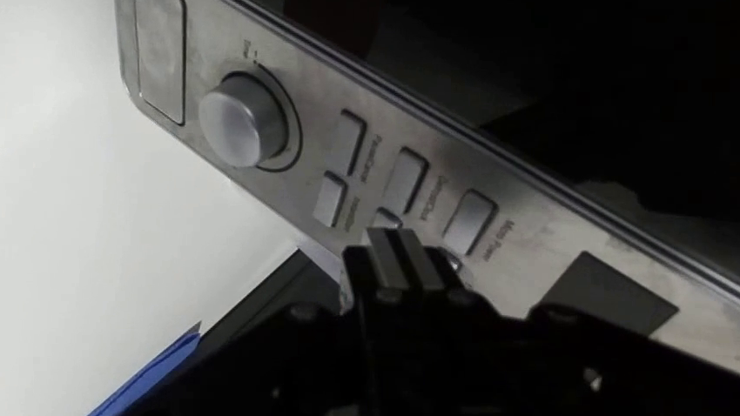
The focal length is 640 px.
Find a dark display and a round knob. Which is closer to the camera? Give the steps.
Dark display: at (610, 292), depth: about 16.3 cm
Round knob: at (242, 123), depth: about 21.6 cm
Compare the depths: 16.3 < 21.6
Answer: dark display
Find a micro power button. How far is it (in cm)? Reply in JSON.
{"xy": [469, 223], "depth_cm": 18.2}
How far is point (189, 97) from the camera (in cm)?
25.0
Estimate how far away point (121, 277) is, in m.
0.411
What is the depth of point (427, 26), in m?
0.161
